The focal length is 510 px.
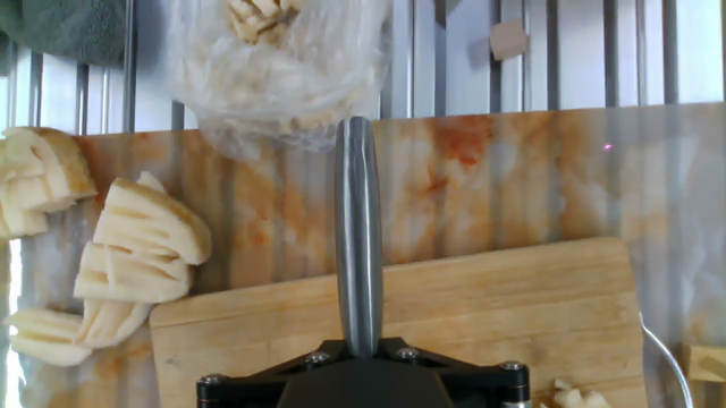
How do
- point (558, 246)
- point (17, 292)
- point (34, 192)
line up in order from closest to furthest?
point (558, 246) < point (34, 192) < point (17, 292)

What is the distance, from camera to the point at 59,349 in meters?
0.375

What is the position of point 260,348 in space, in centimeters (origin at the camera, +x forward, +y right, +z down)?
(36.7, -7.7, 9.8)

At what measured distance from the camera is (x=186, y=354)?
0.372 m

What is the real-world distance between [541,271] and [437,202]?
0.086 metres

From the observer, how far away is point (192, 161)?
396 millimetres

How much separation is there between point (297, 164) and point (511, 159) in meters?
0.158

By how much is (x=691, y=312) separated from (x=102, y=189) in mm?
442

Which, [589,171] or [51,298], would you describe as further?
[51,298]

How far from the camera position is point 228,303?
0.370m

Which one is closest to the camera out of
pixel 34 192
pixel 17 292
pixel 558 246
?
pixel 558 246

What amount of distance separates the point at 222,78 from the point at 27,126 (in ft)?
0.554

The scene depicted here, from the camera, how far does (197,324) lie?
0.371 m

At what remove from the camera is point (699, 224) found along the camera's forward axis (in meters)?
0.356

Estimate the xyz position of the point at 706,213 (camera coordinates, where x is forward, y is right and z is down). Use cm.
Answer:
(35.6, 23.5, 0.2)

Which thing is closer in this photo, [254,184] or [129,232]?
[129,232]

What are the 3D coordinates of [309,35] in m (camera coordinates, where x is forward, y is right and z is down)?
(0.331, -0.038, -0.113)

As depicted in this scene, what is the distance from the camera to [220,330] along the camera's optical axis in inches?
14.56

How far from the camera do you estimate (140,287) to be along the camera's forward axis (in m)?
0.354

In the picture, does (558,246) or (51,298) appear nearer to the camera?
(558,246)

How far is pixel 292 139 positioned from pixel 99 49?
0.156m

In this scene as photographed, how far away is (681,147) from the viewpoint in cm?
35.9
